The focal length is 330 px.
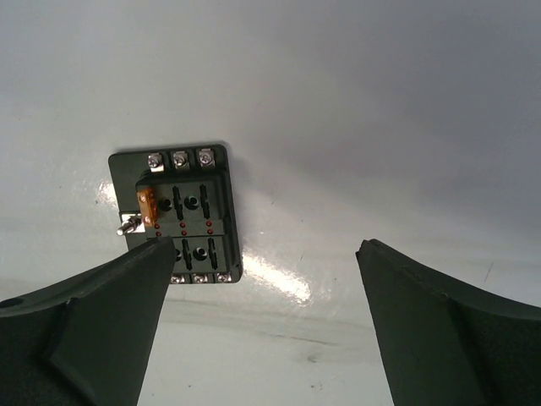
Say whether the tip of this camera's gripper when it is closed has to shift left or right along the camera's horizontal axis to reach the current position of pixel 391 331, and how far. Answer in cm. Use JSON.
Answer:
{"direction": "right", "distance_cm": 4.6}

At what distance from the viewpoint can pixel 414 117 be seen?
17.2 cm

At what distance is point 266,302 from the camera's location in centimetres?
21.6

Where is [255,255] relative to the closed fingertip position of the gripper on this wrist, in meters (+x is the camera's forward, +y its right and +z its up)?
(0.058, -0.005, -0.013)

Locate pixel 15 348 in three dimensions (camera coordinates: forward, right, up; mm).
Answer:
(57, -45, -25)

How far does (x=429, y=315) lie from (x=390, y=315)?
2.9cm

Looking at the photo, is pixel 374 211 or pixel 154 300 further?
pixel 374 211

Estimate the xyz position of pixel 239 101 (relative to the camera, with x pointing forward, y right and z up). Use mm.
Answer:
(180, -18, 56)

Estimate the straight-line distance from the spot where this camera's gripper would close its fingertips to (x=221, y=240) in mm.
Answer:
43

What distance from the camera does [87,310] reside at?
0.079 meters

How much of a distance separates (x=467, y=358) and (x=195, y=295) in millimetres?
179

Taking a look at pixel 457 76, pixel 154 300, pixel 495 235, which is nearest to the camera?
pixel 154 300

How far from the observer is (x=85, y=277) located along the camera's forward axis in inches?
3.71

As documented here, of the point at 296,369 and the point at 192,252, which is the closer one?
the point at 192,252

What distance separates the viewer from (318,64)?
0.558 ft

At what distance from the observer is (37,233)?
22.1 cm

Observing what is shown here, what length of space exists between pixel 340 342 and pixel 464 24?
19.4 cm

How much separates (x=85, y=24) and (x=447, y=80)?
19.2 centimetres

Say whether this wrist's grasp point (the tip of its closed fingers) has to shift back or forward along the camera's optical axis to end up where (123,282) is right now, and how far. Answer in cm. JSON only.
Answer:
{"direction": "back", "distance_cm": 5.0}

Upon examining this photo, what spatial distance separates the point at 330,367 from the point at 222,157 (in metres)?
0.158

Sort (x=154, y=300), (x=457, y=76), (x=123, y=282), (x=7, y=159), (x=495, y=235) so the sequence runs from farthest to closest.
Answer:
(x=7, y=159) → (x=495, y=235) → (x=457, y=76) → (x=154, y=300) → (x=123, y=282)

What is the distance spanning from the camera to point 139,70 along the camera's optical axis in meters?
0.181

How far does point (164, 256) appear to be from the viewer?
0.137 meters

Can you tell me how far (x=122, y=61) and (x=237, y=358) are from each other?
0.202 m

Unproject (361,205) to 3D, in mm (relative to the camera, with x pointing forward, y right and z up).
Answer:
(189, 50, 0)

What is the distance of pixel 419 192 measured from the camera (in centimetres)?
18.4

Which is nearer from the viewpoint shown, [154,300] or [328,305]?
[154,300]
